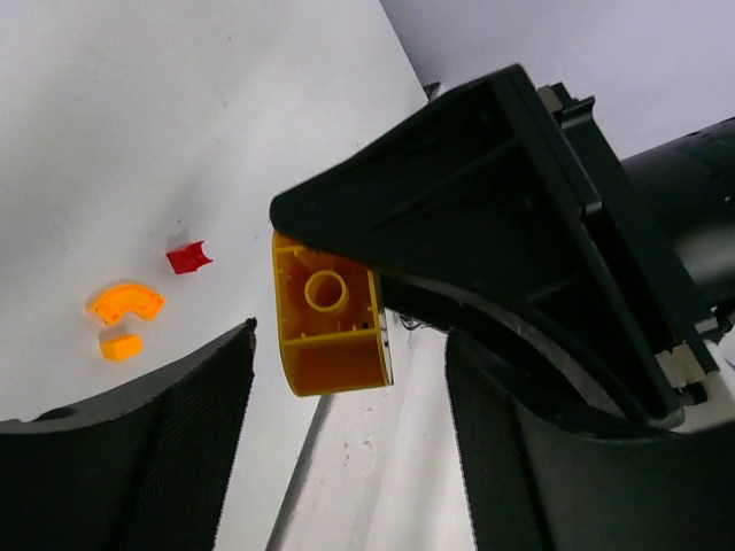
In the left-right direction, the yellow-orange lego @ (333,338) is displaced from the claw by 0.4cm to the left.
